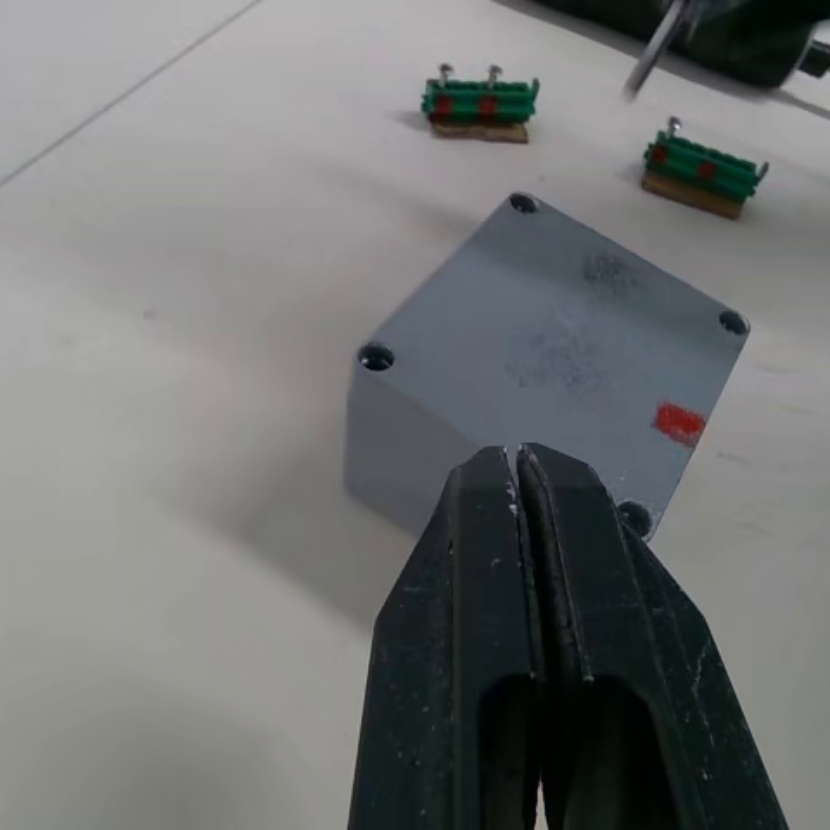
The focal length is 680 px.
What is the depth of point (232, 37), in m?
0.296
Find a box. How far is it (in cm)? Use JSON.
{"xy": [412, 453], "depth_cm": 15.6}
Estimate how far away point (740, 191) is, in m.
0.282
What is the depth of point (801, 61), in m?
0.333
